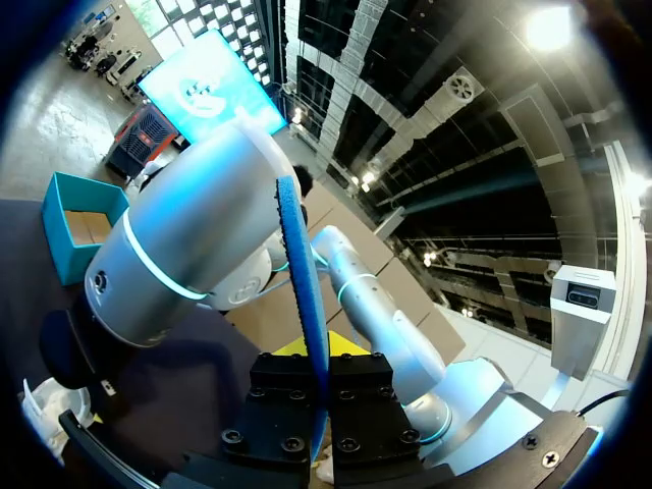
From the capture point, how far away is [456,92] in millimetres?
2549

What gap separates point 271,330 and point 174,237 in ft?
7.207

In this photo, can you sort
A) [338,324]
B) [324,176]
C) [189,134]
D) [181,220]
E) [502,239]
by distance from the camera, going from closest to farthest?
[181,220]
[189,134]
[338,324]
[502,239]
[324,176]

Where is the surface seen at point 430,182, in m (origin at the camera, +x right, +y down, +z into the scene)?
(3.178, -1.992, 5.672)

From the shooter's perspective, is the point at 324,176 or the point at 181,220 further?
the point at 324,176

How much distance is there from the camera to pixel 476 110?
9.471ft

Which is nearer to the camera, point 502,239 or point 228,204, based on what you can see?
point 228,204

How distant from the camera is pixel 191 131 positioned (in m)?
1.087

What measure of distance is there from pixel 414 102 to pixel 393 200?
4317 mm

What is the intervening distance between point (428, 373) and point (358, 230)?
1925mm

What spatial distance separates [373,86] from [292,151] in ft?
18.052

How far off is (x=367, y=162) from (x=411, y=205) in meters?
2.128

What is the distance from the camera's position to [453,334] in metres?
2.042

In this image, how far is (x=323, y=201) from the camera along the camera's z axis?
220.4 cm

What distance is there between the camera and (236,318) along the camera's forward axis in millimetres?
2093

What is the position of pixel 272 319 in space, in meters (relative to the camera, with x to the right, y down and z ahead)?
(-0.528, 0.717, 2.088)

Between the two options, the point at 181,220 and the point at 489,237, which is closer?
the point at 181,220

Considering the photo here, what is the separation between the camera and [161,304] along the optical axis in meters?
0.111

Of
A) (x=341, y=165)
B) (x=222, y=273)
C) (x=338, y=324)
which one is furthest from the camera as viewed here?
(x=341, y=165)

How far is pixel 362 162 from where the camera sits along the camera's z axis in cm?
730.1

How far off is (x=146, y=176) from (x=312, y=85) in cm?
639.4

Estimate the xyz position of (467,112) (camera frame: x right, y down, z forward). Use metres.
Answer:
(3.026, -2.899, 3.109)

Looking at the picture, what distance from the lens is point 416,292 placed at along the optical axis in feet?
6.808
